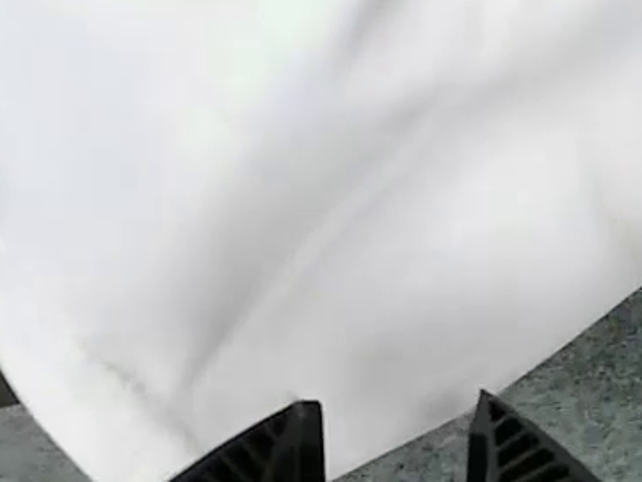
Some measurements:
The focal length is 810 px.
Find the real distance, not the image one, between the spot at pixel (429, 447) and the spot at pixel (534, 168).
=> It's about 6.9 cm.
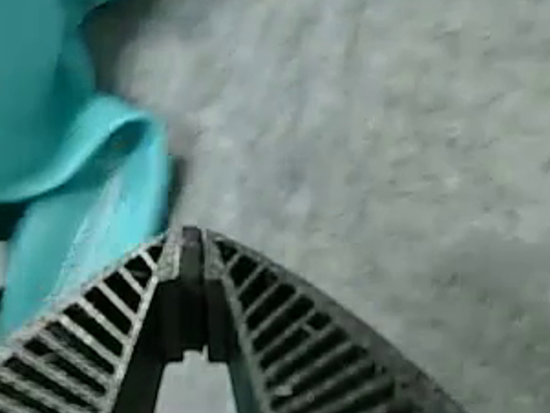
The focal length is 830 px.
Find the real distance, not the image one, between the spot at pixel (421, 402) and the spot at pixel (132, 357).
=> It's about 3.5 cm.
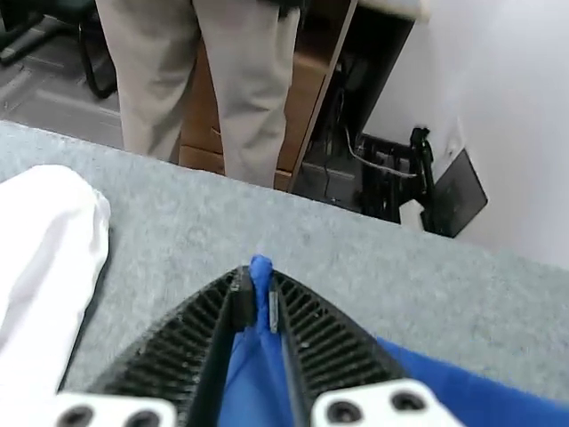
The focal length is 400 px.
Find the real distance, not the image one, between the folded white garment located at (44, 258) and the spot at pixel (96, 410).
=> It's about 43.0 cm.
